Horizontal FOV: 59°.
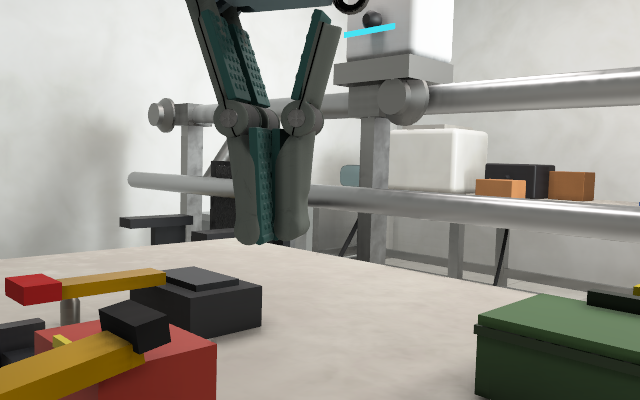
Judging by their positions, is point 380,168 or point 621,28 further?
point 621,28

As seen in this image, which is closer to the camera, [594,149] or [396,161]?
[396,161]

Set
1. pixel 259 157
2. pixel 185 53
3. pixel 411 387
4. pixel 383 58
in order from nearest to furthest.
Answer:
pixel 259 157, pixel 411 387, pixel 383 58, pixel 185 53

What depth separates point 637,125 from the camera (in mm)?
4241

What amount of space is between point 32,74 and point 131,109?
63.7 centimetres

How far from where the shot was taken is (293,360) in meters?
0.577

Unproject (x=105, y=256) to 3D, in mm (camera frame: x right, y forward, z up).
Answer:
(-429, 1139, -113)

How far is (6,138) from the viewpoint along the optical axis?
326.6 cm

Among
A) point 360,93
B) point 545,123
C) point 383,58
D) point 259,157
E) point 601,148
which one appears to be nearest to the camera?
point 259,157

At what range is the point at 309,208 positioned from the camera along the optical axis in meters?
4.650

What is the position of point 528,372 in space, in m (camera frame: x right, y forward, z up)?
(0.172, 0.469, -0.142)

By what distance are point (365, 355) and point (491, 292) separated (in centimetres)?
38.8

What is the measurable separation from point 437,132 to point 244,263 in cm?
304.2

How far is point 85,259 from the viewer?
3.609 ft

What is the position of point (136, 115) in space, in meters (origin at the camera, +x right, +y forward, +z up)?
(-1.230, 3.815, 0.567)

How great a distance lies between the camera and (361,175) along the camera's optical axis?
2285 mm

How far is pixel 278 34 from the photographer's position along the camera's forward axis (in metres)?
4.633

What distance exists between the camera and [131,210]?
3836mm

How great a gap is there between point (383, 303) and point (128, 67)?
3.387 meters

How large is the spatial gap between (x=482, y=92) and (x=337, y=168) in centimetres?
336.2

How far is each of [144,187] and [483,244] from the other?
10.670 ft

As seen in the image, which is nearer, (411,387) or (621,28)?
(411,387)

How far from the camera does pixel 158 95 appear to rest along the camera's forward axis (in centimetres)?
391.9
